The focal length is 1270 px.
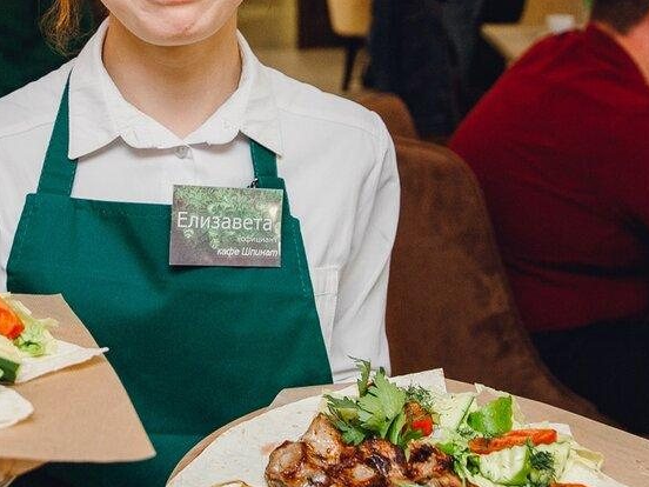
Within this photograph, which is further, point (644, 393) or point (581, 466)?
point (644, 393)

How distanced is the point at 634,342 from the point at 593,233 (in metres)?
0.24

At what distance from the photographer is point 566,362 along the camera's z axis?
257 cm

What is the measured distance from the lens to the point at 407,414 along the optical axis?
1221mm

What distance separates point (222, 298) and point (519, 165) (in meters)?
1.30

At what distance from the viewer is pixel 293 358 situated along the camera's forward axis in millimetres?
1372

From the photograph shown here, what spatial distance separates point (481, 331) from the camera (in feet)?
7.65

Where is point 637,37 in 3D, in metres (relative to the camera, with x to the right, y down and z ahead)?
(0.62, -0.41, 2.61)

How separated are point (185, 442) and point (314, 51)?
8.83 meters

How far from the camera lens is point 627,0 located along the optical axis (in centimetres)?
260

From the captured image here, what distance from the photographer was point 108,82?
1.35 metres

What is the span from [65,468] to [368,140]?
486 mm

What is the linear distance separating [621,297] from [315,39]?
7.70 meters

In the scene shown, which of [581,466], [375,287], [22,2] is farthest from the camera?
[22,2]

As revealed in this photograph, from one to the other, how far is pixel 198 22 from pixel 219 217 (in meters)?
0.20

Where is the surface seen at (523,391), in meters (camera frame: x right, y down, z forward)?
(0.36, 0.27, 2.40)

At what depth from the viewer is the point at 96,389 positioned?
3.29 ft

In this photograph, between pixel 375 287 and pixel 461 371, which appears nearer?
pixel 375 287

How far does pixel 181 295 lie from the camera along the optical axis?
4.29ft

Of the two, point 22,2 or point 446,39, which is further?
point 446,39

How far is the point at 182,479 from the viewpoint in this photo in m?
1.12

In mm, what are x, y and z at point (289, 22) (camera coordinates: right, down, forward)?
(-279, -1780, 10253)

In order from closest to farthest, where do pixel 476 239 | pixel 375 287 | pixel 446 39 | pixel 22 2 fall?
pixel 375 287, pixel 476 239, pixel 22 2, pixel 446 39
